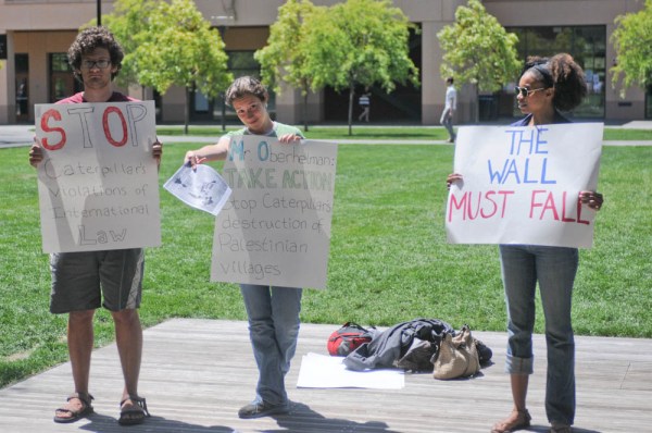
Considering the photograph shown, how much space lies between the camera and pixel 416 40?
49125 millimetres

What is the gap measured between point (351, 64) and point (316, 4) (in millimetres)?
10146

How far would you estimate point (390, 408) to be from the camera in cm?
647

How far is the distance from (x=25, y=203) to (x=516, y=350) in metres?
12.9

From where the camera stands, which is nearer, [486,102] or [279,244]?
[279,244]

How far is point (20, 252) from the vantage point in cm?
1261

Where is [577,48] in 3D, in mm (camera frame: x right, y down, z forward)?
(10406, -6945, 47188)

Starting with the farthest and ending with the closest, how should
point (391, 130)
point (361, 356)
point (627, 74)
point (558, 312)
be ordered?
point (391, 130) > point (627, 74) > point (361, 356) > point (558, 312)

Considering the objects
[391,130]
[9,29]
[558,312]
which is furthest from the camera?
[9,29]

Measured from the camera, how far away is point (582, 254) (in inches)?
477

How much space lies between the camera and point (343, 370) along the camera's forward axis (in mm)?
7355

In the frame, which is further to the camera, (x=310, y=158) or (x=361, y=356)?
(x=361, y=356)

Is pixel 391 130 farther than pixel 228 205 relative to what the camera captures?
Yes

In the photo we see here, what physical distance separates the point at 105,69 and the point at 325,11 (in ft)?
113

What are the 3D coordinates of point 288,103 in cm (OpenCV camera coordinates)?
(-158, -474, 4812)

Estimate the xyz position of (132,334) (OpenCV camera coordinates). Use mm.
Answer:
(-1051, 639, 6184)

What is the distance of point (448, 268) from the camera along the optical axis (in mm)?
11453

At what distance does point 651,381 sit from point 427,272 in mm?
4290

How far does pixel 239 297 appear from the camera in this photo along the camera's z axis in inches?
403

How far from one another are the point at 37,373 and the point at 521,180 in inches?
135

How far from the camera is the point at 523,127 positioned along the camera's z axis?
5891 millimetres

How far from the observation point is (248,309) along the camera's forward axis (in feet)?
20.6

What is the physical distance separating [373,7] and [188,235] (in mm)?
26284
